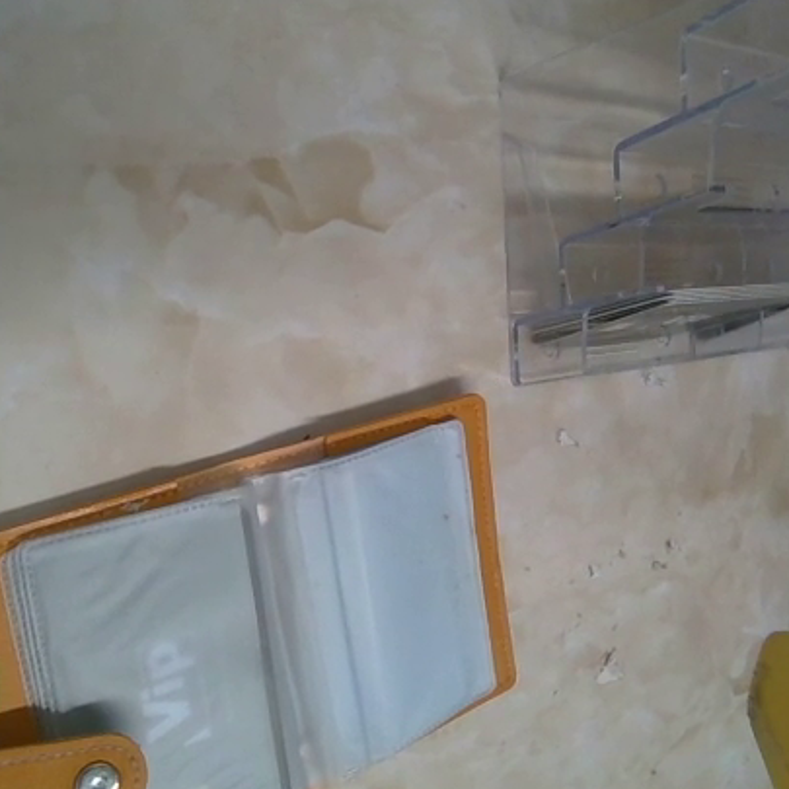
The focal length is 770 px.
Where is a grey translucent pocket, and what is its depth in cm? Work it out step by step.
Position in the image: (273, 630)
Edge pixels: (41, 716), (481, 590)
Apparent span = sqrt((481 - 41)**2 + (716 - 590)**2) = 458 px
True span ~ 13.1 cm
Depth = focal length * true span / apparent span = 770 * 13.1 / 458 = 22.0 cm
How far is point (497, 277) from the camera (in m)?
0.25
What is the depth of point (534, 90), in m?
0.26
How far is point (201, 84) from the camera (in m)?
0.20
